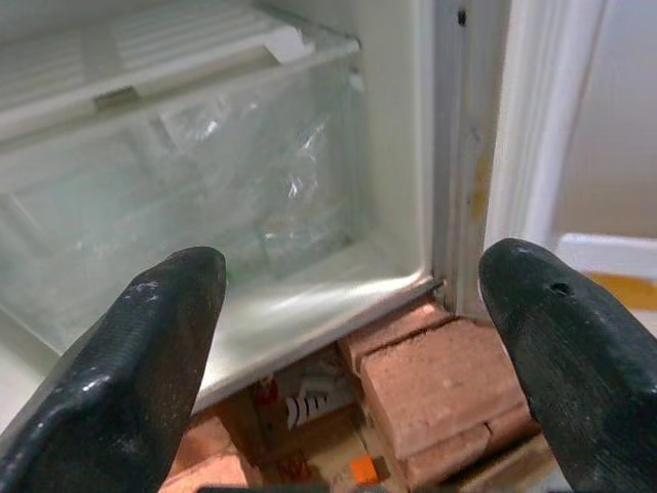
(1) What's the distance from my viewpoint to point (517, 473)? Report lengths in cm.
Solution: I'd estimate 48.3 cm.
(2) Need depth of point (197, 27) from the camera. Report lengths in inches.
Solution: It's 14.9 in away.
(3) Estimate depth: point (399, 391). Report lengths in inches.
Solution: That's 16.3 in.
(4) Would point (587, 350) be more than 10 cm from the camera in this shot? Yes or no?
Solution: No.
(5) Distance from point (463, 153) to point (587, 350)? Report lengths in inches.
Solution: Approximately 10.6 in.
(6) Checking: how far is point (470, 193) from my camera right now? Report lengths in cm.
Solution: Depth: 32.6 cm.
